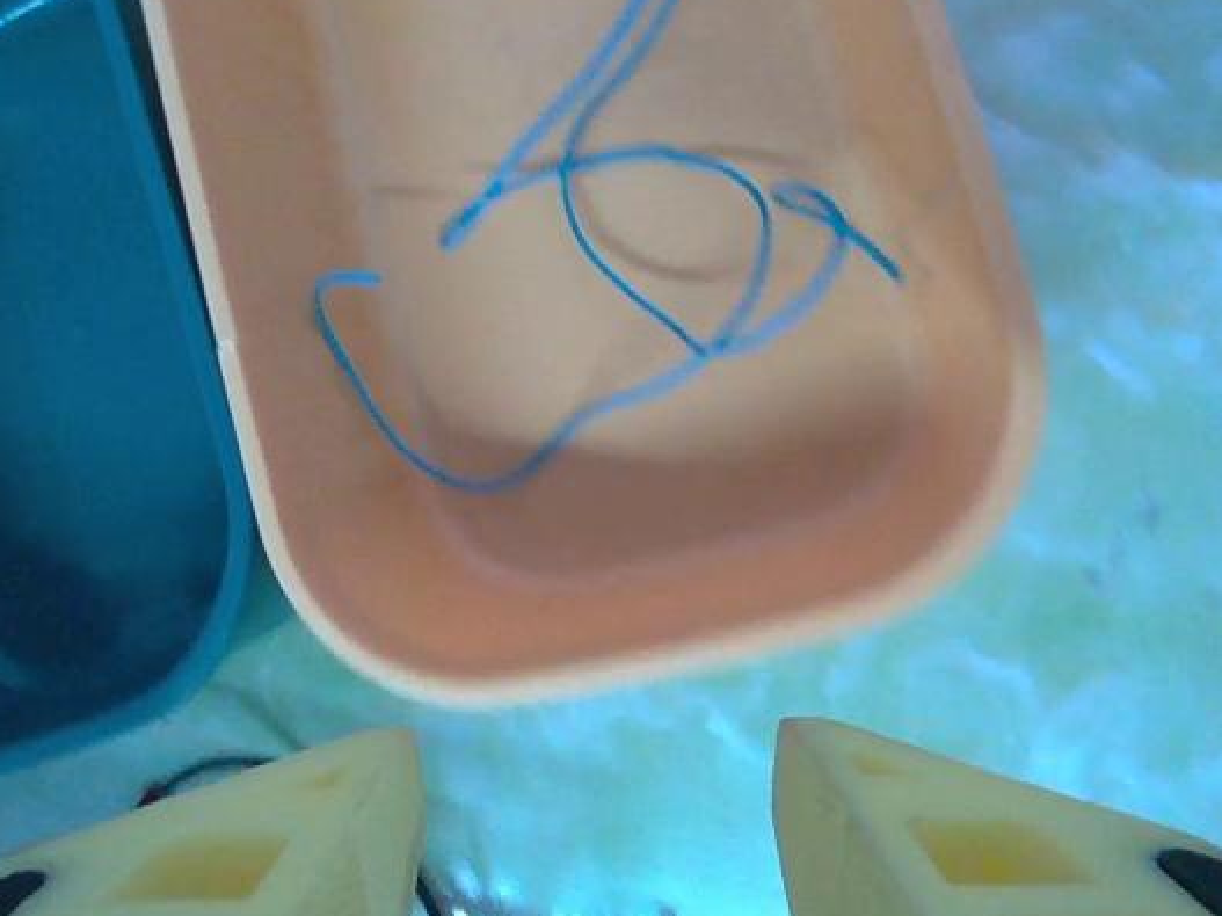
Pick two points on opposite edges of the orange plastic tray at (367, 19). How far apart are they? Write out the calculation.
True span ≈ 16.3 cm
Edges: (212, 305), (981, 142)
Span in pixels = sqrt((981 - 212)^2 + (305 - 142)^2) = 786 px
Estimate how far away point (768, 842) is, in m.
0.23
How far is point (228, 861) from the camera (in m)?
0.07
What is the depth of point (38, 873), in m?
0.07
